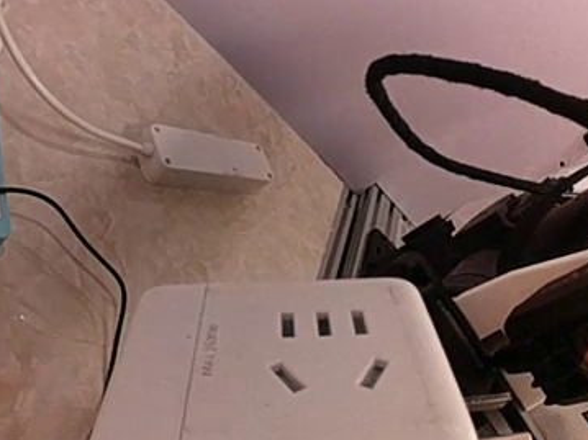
Please verify whether the lens is less than 50 inches from point (x=470, y=23). -> yes
Tell me if point (x=159, y=220) is nearer to the camera than 10 inches. -> no
What's the depth of point (x=187, y=89) in this frame? I need it in inches. -> Looks like 25.9 inches.
Judging from the image, how far is point (x=312, y=134) from point (x=187, y=89)? I need it in inches. -> Roughly 10.5 inches in a straight line.
Between point (x=470, y=23) and point (x=280, y=313), what's the distance? I need it in inches. -> Just about 29.0 inches.
